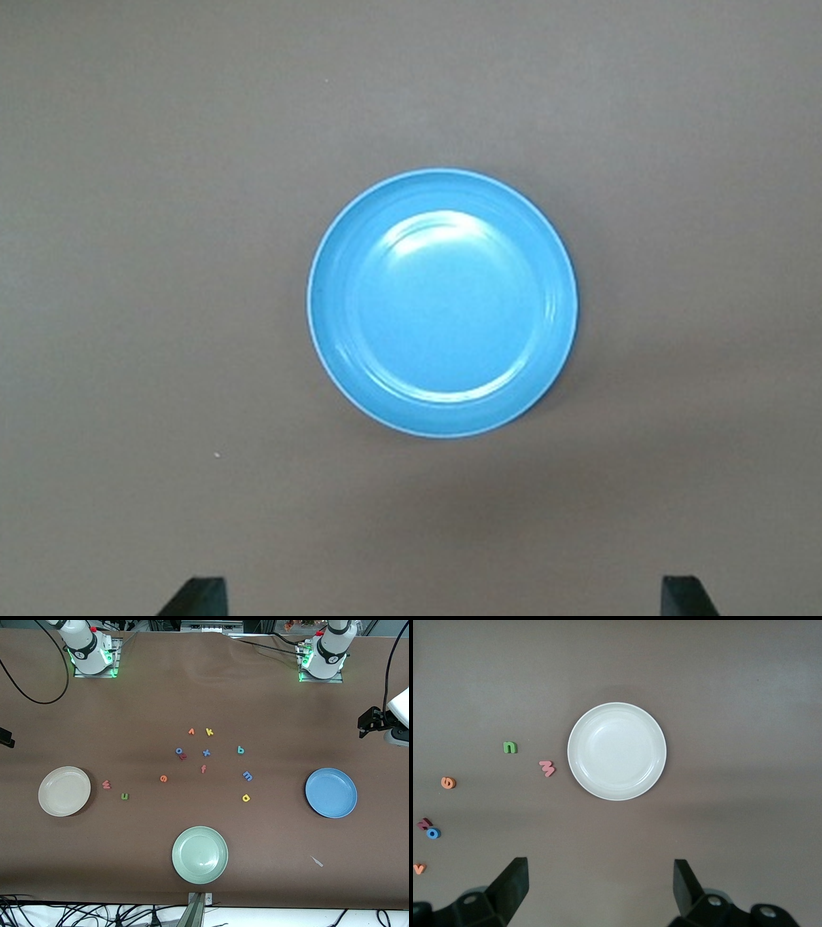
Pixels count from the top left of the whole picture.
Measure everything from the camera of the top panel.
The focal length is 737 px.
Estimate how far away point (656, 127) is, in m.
0.540
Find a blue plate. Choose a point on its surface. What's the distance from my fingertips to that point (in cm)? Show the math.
Where the fingertips would meet: at (446, 592), depth ≈ 16.4 cm
Blue plate: at (444, 306), depth ≈ 55.4 cm
Forward = object depth - fingertip depth = 55.4 - 16.4 = 39.0 cm
Right of the fingertips ≈ -2.6 cm
Down from the fingertips ≈ -6.9 cm
Distance = √(forward² + right² + down²) = √(39.0² + (-2.6)² + (-6.9)²) = 39.7 cm
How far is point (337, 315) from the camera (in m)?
0.550
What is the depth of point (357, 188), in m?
0.553
